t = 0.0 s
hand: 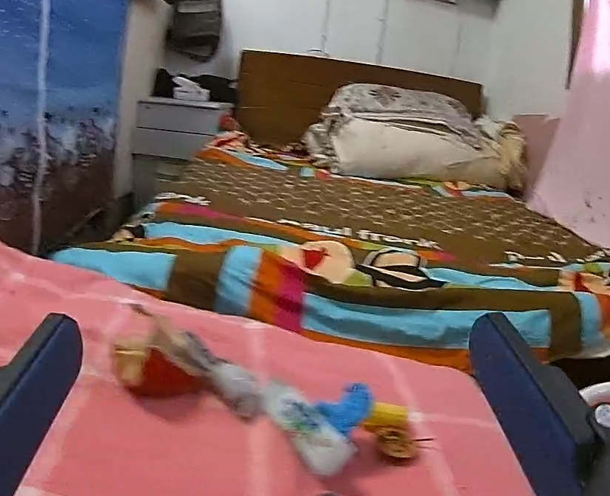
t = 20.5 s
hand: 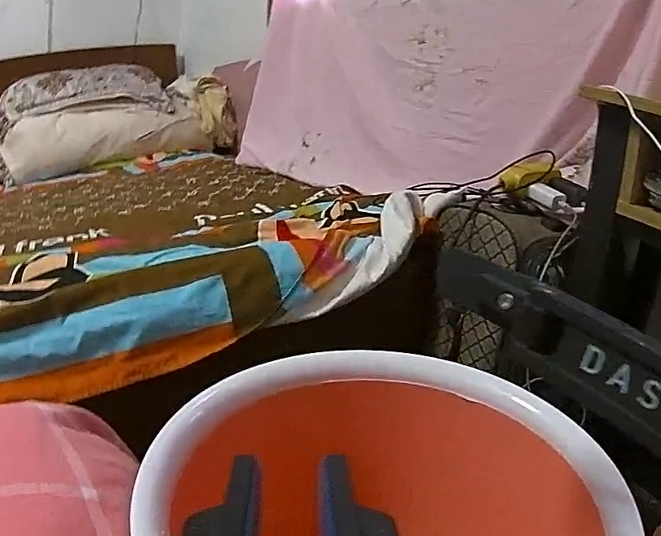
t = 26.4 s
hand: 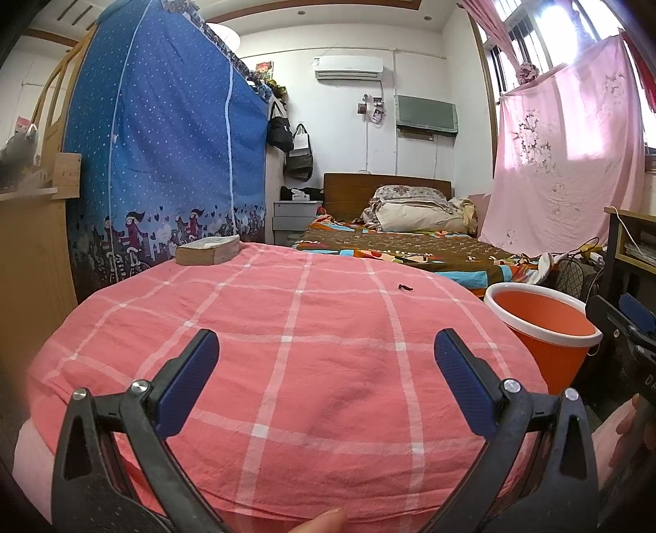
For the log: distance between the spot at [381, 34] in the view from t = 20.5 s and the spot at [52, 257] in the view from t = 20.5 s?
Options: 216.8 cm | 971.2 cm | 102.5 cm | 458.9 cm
102.5 cm
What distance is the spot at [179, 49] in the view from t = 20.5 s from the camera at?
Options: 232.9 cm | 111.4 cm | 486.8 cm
232.9 cm
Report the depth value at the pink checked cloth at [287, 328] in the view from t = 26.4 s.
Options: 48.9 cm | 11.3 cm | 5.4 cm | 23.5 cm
23.5 cm
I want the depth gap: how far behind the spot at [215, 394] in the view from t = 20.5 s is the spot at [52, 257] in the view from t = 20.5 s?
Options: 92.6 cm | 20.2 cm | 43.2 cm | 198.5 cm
43.2 cm
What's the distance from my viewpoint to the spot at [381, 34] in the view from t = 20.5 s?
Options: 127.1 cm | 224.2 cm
127.1 cm
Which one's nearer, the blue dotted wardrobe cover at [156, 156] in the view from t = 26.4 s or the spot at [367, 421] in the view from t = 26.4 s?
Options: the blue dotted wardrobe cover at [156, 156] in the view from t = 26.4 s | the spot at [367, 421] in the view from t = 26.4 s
the spot at [367, 421] in the view from t = 26.4 s
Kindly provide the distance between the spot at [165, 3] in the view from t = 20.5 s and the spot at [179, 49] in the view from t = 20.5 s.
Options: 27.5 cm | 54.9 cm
27.5 cm
